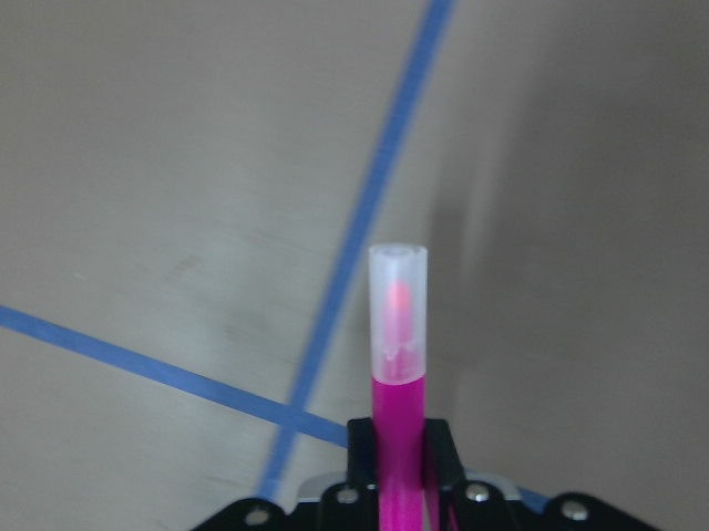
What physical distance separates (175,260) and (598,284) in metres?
0.185

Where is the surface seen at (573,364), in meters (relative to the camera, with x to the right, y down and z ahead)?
(0.094, 0.042, 0.224)

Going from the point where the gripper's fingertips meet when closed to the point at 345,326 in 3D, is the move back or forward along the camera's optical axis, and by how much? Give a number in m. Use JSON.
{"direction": "forward", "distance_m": 0.070}

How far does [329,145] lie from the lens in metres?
0.220

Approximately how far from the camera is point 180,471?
0.245 metres

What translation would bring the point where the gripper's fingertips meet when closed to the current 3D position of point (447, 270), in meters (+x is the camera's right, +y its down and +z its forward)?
(0.026, -0.056, 0.063)

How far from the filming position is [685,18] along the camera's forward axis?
202 mm

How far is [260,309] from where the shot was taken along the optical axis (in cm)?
23.2

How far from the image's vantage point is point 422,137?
0.216 m

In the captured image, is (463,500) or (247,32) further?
(247,32)

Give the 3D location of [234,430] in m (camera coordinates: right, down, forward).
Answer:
(-0.058, 0.077, 0.240)

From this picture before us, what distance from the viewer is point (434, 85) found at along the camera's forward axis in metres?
0.213

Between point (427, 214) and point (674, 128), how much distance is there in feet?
0.344

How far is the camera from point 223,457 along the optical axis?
0.243 meters

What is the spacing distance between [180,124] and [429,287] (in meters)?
0.130

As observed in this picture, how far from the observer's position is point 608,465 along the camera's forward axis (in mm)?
228

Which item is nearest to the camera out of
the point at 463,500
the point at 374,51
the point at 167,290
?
the point at 463,500

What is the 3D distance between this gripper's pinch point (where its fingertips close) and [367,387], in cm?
7.3

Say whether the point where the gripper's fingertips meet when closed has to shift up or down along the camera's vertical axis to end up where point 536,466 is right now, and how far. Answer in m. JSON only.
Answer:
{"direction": "down", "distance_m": 0.032}

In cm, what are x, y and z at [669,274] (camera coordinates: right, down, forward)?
(13.1, 0.3, 21.5)

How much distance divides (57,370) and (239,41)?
17.4 centimetres

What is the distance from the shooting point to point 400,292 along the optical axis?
0.146 meters

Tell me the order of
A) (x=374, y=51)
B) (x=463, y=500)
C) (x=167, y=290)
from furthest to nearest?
(x=167, y=290) > (x=374, y=51) > (x=463, y=500)

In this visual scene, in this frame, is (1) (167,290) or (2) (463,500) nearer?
(2) (463,500)

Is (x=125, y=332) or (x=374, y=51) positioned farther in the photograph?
(x=125, y=332)

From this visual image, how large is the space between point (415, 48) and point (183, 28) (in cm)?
9.9

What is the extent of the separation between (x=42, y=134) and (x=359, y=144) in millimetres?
142
